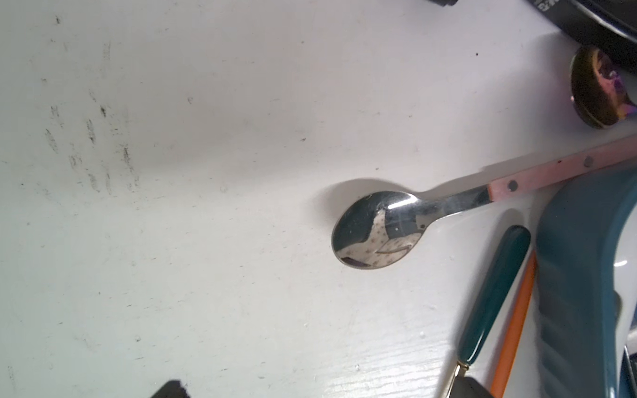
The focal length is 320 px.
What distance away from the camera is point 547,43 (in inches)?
7.37

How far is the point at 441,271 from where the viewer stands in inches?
7.62

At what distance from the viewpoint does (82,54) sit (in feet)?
0.646

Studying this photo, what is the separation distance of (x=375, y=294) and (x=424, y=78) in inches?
4.95

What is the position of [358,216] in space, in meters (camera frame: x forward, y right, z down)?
(0.170, 0.022, 0.009)

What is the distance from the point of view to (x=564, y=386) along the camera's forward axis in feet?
0.542

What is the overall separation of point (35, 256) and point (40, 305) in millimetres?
30

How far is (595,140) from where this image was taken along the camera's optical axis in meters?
0.188

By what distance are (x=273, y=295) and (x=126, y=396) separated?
117mm

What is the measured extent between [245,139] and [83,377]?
0.180 metres

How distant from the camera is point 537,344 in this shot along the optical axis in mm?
195

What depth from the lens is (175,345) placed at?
7.90 inches

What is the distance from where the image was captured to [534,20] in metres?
0.187

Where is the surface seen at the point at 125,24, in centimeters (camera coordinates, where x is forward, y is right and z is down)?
(19.6, -11.5, -9.7)

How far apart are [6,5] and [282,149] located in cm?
18.4

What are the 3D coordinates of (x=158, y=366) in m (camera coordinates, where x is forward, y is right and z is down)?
(0.202, -0.104, 0.102)

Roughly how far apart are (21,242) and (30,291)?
0.030 m

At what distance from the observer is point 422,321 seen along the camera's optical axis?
0.195m
